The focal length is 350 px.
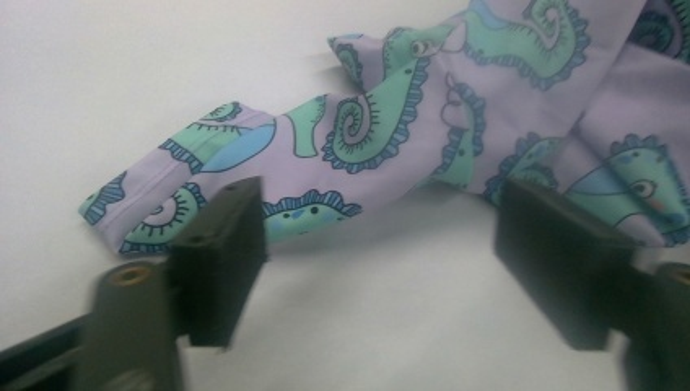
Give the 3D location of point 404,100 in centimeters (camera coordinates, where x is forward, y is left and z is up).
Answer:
(14.9, -2.5, 4.0)

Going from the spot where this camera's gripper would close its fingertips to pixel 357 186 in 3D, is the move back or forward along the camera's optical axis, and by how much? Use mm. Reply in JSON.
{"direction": "forward", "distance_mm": 31}

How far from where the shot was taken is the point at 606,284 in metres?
0.070

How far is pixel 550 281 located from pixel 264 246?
0.234ft

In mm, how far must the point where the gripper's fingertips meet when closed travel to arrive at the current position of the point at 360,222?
48

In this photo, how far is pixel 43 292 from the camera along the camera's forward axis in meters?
0.114

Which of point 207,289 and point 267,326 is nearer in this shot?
point 207,289

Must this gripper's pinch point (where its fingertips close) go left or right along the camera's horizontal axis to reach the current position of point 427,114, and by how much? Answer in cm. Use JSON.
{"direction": "right", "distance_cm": 2.5}

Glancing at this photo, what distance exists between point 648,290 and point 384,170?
0.094 meters

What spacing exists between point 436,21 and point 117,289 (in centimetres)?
30.5

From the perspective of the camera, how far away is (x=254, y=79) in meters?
0.201

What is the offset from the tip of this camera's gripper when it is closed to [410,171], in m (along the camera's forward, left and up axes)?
(0.034, -0.017, 0.012)

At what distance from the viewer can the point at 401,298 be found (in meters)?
0.142

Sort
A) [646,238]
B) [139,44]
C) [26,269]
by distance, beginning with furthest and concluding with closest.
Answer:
[139,44], [646,238], [26,269]

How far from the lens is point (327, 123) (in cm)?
15.4

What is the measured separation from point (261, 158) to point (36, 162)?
0.091m

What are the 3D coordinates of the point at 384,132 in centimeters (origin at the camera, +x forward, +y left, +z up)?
(14.7, -1.7, 2.6)

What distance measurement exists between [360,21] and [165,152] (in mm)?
181

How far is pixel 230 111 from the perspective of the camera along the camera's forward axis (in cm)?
16.3

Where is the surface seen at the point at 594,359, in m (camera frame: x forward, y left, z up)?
(0.144, -0.103, -0.067)

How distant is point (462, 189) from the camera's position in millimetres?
179

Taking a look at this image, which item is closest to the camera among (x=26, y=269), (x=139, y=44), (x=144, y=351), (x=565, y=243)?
(x=144, y=351)

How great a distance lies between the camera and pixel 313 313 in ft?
0.430

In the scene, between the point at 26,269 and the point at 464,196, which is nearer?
the point at 26,269

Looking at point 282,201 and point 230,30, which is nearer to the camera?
point 282,201

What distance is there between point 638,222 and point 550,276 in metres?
0.105

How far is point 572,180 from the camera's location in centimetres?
16.3
